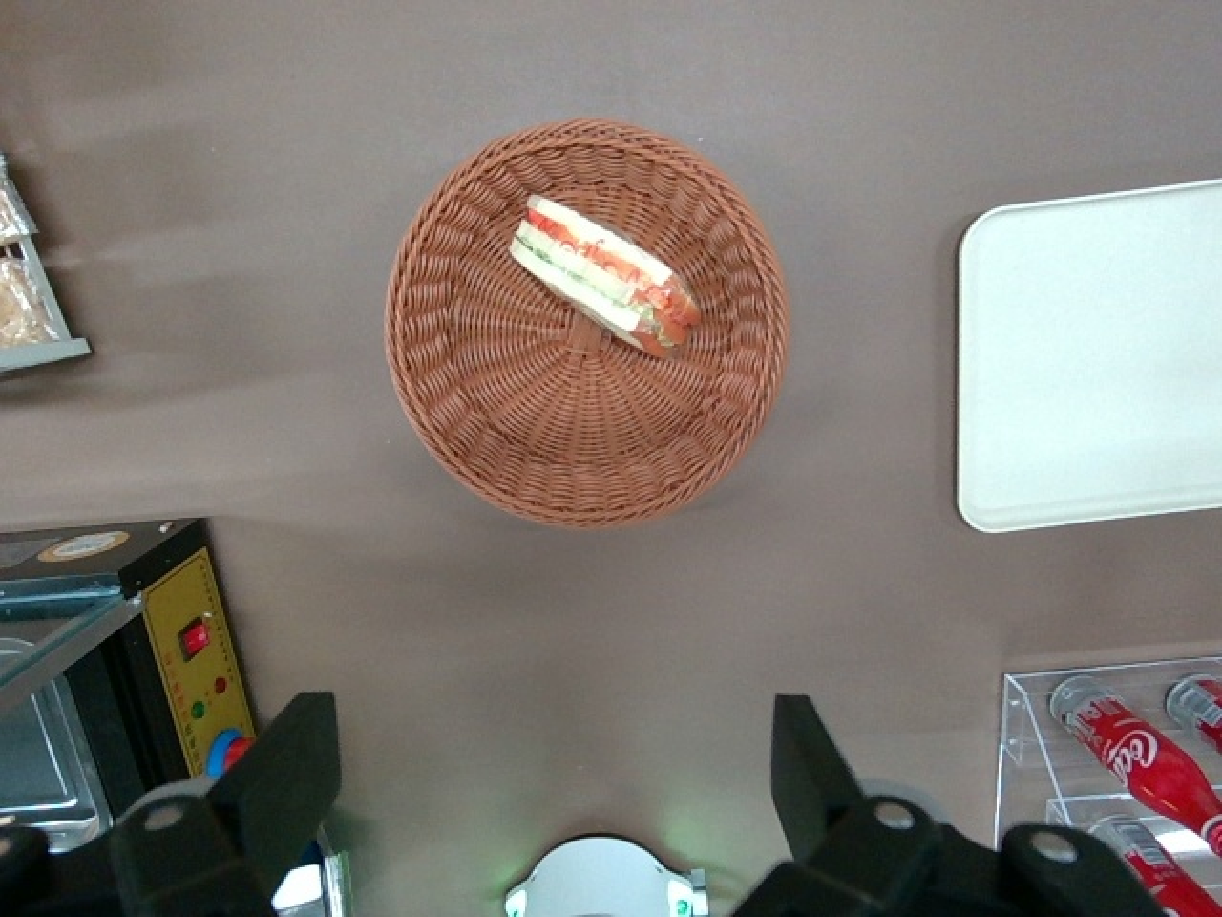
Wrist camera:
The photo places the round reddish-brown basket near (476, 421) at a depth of 23.3 inches.
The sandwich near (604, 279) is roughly 2.0 inches across.
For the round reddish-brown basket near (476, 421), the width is 11.4 inches.
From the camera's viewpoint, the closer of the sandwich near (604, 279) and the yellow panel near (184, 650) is the sandwich.
